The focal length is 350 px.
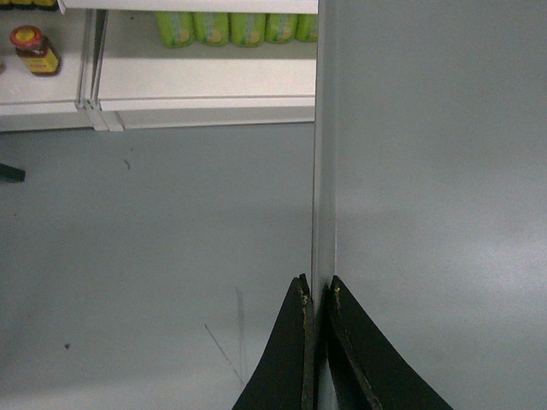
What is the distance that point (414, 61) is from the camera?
130 mm

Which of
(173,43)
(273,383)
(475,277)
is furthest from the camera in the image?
(173,43)

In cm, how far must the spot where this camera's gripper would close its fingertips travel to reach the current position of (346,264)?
1.5

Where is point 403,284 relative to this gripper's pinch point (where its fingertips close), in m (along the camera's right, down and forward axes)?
(0.030, 0.001, 0.009)

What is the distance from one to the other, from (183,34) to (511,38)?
934 mm

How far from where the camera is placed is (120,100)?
2.882 feet

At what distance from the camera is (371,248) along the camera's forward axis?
10.8 cm

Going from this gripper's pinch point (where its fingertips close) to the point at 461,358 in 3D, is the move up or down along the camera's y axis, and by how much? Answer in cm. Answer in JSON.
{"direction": "down", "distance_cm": 2.2}

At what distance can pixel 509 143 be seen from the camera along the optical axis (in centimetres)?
12.4

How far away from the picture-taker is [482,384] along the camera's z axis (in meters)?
0.100

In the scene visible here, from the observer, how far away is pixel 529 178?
121 millimetres

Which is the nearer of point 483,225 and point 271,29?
point 483,225

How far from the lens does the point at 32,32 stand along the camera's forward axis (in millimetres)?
819

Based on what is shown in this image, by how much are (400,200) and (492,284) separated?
0.042m

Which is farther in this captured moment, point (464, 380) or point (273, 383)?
point (464, 380)

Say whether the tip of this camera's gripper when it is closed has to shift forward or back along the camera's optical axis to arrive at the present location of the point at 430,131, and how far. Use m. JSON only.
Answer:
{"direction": "forward", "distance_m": 0.024}

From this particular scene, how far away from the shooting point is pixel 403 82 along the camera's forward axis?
0.420ft

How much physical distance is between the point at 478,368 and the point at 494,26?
0.420ft

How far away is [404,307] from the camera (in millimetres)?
107

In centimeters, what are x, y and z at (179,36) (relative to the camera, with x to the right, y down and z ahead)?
(-27.1, -46.3, 90.0)

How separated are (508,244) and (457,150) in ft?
0.120

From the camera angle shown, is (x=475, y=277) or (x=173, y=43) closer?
(x=475, y=277)

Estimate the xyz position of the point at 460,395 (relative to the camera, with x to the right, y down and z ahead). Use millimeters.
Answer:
(50, 52, 97)

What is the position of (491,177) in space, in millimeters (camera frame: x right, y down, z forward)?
(73, -12, 120)

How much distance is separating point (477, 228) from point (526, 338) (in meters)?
0.038

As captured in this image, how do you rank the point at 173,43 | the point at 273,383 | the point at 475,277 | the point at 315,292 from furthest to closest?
the point at 173,43 > the point at 475,277 > the point at 315,292 > the point at 273,383

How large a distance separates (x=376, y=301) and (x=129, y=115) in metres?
1.002
